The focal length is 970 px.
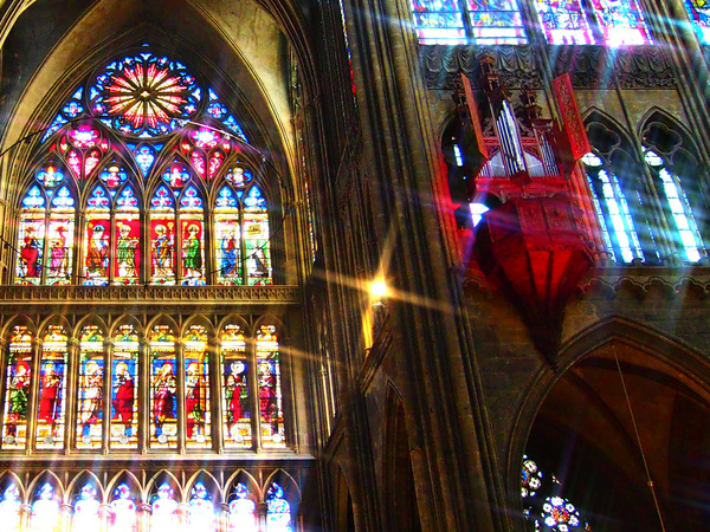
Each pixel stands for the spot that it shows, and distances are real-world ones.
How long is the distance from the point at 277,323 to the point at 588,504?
28.1ft

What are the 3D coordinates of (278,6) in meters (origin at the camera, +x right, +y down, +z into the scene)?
(-1.83, -6.05, 22.76)

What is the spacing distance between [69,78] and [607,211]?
16342 millimetres

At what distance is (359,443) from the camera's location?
17.5 meters

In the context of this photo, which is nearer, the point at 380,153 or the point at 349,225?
the point at 380,153

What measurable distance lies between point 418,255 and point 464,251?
2.15ft

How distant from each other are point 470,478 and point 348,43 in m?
8.21

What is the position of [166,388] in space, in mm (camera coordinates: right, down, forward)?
(-4545, 2946, 22939)

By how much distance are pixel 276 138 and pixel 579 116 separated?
12.9 metres

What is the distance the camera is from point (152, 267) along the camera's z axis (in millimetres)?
24453

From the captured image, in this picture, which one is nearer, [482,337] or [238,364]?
[482,337]

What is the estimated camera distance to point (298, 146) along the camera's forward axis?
979 inches

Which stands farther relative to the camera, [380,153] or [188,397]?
[188,397]

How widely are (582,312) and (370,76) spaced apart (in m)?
4.99

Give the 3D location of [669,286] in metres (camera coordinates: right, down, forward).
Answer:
(4.24, 0.29, 14.41)

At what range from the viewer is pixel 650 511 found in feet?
61.2

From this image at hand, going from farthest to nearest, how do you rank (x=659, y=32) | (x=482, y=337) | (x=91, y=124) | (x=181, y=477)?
(x=91, y=124), (x=181, y=477), (x=659, y=32), (x=482, y=337)

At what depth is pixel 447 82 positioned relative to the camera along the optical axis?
1578 centimetres

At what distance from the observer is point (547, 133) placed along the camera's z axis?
14.3 metres

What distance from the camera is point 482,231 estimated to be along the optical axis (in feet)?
45.0

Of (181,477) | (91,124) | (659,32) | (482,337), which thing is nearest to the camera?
(482,337)

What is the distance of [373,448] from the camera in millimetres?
16956

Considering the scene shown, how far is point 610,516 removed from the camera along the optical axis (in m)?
18.9
